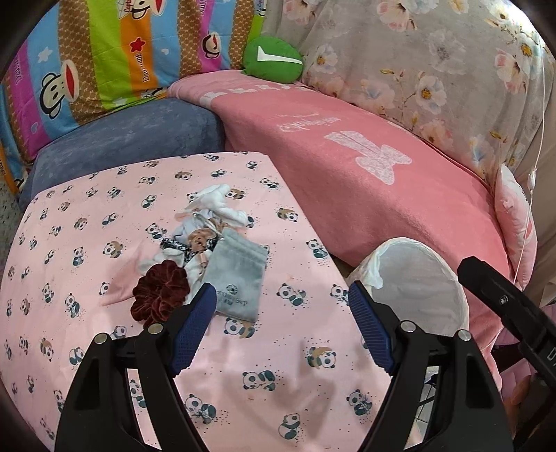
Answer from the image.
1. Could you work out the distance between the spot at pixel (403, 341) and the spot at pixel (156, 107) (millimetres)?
About 980 millimeters
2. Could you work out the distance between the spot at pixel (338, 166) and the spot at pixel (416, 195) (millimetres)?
About 199 millimeters
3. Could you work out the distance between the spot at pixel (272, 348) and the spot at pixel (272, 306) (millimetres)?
About 52 millimeters
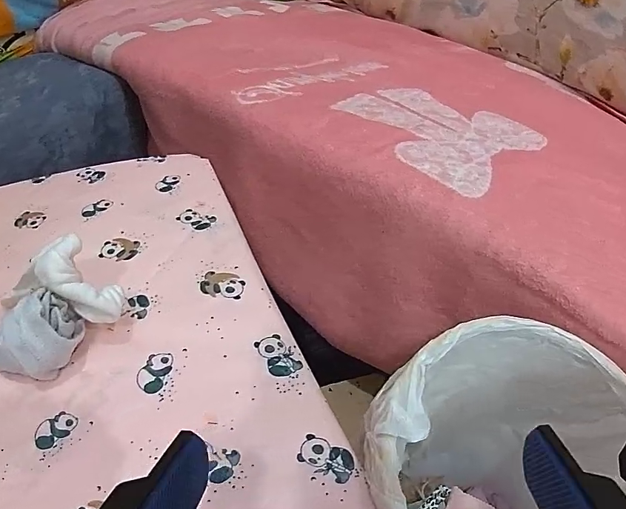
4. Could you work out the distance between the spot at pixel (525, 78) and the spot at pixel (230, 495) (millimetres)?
About 894 millimeters
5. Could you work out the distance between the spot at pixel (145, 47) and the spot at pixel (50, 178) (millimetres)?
About 337 millimeters
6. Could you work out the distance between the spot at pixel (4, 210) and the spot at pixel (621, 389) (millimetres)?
About 592 millimeters
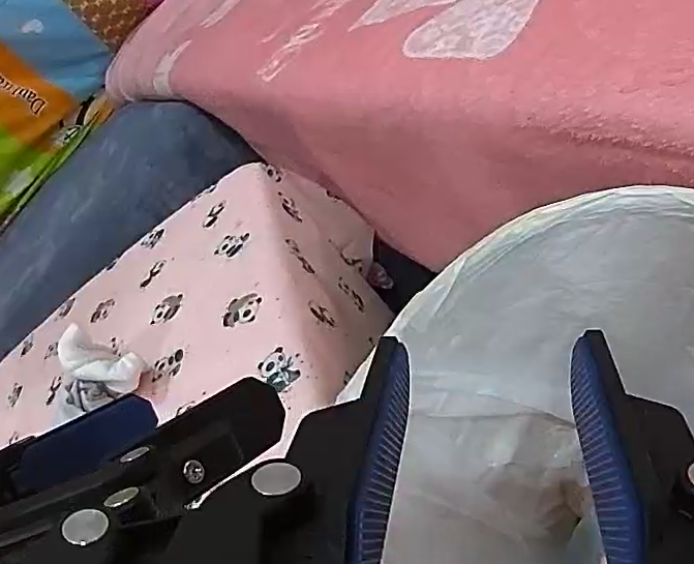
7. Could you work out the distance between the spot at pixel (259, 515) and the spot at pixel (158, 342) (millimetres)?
About 431 millimeters
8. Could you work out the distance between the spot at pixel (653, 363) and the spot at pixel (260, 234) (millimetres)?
About 305 millimeters
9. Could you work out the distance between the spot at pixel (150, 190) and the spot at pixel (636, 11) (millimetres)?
About 706 millimeters
